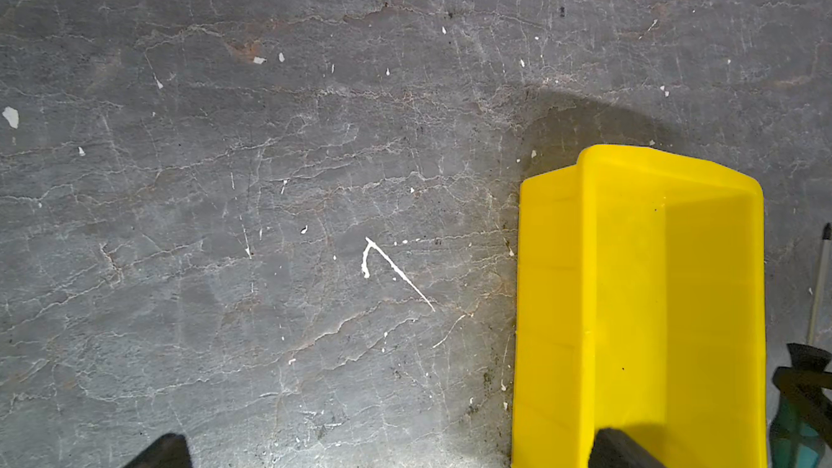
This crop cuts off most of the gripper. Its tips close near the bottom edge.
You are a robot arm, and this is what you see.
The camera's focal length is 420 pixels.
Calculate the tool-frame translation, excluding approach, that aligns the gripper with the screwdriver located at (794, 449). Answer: 31.9 cm right, 20.7 cm down
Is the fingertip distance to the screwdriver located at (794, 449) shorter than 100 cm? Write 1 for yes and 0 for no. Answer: 1
